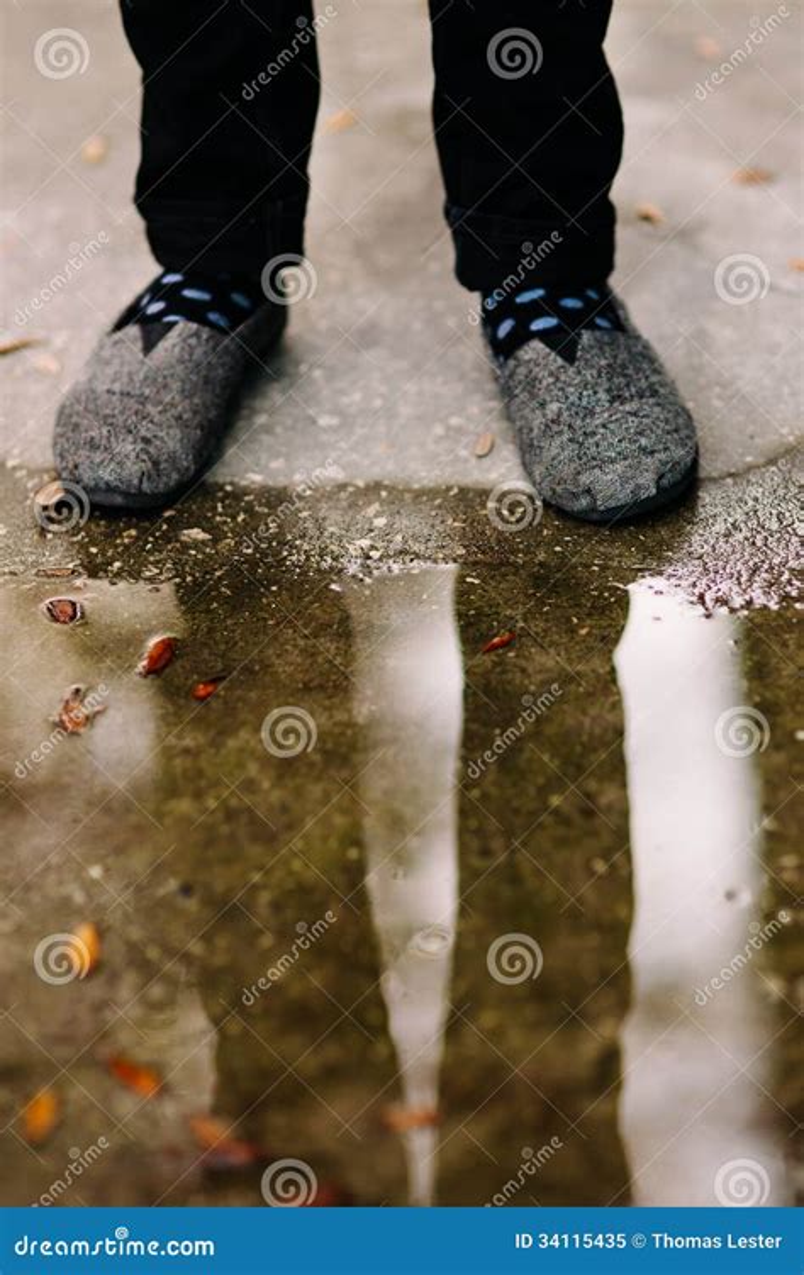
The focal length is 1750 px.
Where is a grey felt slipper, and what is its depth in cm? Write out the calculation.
Position in the image: (155, 407)
Opposite edges: (72, 482), (275, 304)
Size in the image = √((275 − 72)² + (482 − 304)²) = 270 px
True size ≈ 17.1 cm
Depth = focal length × true size / size in the image = 1750 × 17.1 / 270 = 110.8 cm
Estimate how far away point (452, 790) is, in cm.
92.2
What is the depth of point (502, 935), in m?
0.864
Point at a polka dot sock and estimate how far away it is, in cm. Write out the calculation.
Position in the image: (194, 302)
Opposite edges: (121, 316), (263, 295)
Size in the image = √((263 − 121)² + (316 − 295)²) = 144 px
True size ≈ 9.4 cm
Depth = focal length × true size / size in the image = 1750 × 9.4 / 144 = 114.2 cm
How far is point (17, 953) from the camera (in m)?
0.868
